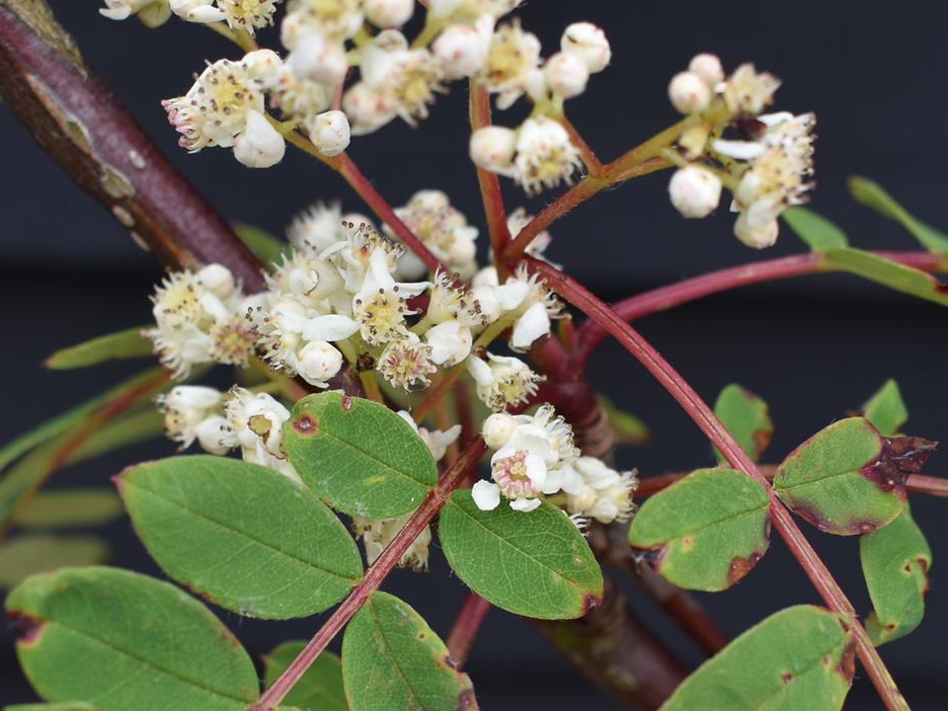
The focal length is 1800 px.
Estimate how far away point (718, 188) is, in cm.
17.0
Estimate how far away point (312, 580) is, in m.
0.17
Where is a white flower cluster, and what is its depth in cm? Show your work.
Position in the image: (742, 154)
Edges: (702, 54), (773, 243)
Size in the image = sqrt((773 - 702)^2 + (243 - 54)^2) = 202 px
True size: about 1.9 cm
Depth = focal length * true size / size in the image = 1800 * 1.9 / 202 = 16.9 cm
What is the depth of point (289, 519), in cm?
17.3
